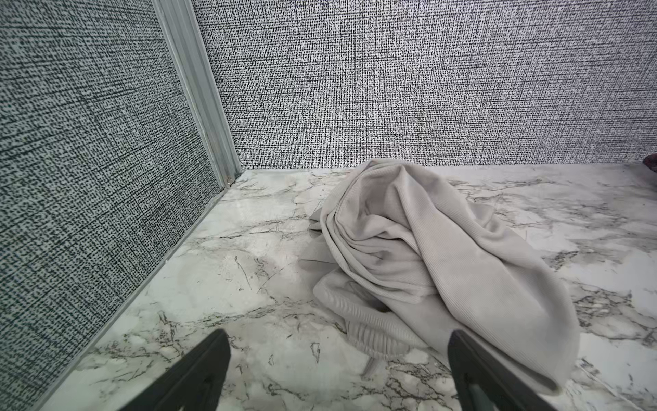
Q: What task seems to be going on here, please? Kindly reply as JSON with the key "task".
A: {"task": "picking up or folding a garment"}
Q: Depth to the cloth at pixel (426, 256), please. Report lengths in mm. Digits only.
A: 159
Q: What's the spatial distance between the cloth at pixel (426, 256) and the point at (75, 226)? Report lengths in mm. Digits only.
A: 370
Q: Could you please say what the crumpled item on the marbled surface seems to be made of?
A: Soft knitted fabric
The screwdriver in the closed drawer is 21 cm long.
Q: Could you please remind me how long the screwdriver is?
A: The screwdriver is 21 cm long.
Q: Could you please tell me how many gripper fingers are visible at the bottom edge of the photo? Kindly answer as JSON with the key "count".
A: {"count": 2}
